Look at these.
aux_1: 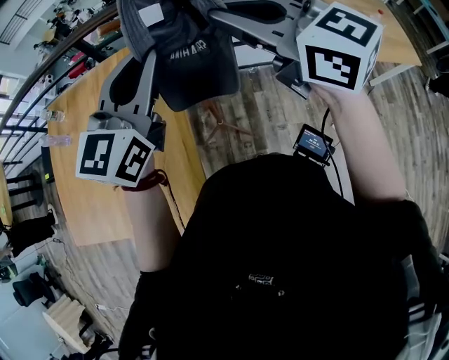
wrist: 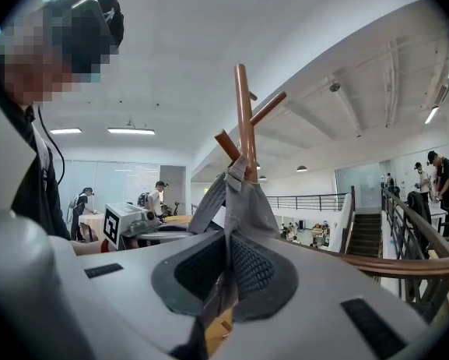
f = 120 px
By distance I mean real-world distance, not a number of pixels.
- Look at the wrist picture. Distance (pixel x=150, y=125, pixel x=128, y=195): 6.7 feet
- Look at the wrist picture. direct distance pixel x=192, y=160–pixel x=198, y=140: 2.7 feet
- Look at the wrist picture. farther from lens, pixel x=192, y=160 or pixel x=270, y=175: pixel x=270, y=175
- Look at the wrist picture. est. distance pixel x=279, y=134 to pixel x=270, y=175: 10.4 feet
